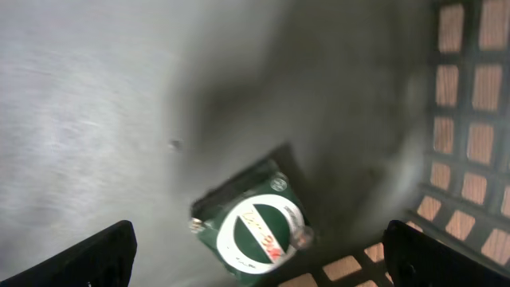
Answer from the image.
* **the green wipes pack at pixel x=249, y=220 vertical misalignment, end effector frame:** Down 0.038 metres.
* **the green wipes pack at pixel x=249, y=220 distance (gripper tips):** 0.062 metres.
